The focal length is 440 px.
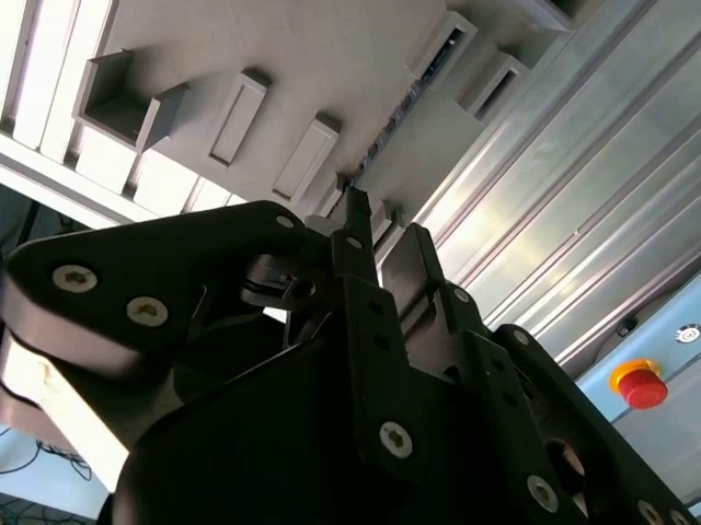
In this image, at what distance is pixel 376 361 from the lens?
0.079m

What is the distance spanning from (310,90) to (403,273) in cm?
14.9

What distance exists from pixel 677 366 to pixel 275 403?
1.196 ft

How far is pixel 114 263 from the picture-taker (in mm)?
77

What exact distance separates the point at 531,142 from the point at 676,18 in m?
0.093

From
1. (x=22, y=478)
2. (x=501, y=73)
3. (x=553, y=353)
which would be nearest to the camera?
(x=501, y=73)

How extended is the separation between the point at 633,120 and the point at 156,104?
10.82 inches

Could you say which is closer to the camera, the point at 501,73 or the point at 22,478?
the point at 501,73

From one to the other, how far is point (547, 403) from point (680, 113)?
0.247 meters

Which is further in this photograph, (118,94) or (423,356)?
(118,94)

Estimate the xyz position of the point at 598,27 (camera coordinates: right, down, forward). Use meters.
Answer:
(0.137, -0.127, 0.235)

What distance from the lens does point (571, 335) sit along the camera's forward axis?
13.74 inches

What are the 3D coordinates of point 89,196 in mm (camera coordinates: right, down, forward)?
(-178, -43, 295)

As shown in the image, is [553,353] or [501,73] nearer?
[501,73]

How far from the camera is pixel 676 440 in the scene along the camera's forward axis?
0.374 meters

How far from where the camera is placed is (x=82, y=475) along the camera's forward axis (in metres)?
1.646

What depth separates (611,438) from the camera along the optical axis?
0.320 ft

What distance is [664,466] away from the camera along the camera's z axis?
0.395 metres

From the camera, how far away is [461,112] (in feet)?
0.833

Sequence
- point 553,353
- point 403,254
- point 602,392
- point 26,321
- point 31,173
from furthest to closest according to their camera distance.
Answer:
point 553,353, point 602,392, point 31,173, point 403,254, point 26,321

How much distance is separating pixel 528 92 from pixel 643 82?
2.61 inches

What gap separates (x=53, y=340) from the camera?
66 mm

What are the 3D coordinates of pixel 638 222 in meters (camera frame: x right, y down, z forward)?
(0.201, -0.025, 0.298)
